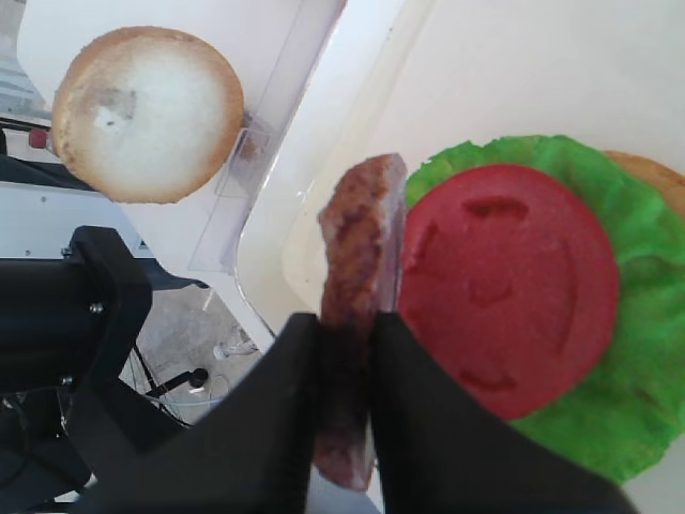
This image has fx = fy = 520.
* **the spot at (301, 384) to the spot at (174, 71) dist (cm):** 23
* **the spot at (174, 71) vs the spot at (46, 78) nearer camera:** spot at (174, 71)
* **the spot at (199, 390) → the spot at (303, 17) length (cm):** 199
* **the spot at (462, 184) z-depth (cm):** 18
